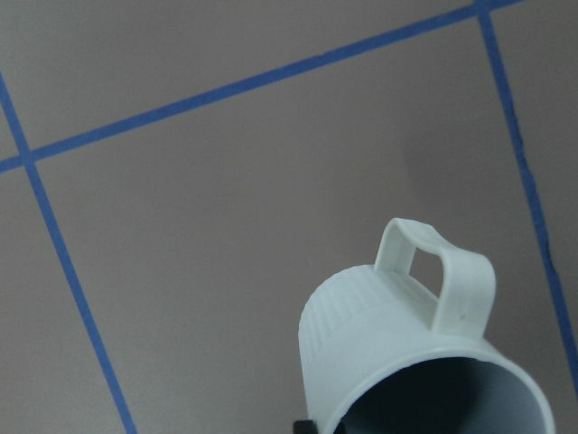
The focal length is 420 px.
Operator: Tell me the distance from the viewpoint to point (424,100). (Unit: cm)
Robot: ~34.2 cm
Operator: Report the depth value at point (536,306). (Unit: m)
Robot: ~0.359 m
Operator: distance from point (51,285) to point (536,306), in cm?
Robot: ~42.5 cm
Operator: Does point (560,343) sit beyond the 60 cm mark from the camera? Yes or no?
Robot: no
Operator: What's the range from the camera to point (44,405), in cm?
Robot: ~38.9 cm
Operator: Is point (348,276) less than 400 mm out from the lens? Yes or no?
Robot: yes
